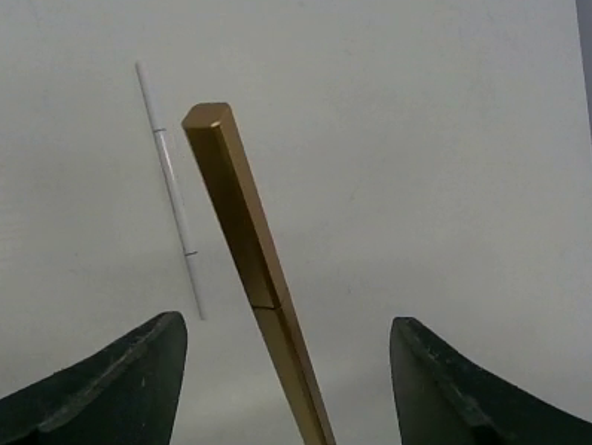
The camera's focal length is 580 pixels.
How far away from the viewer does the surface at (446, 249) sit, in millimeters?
488 mm.
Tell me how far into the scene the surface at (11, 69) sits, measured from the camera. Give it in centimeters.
29.8 cm.
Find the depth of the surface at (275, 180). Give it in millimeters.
388 mm.
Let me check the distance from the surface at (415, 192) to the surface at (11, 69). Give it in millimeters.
300 mm.
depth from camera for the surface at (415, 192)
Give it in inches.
18.6 in.
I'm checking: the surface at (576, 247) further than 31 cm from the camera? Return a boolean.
True
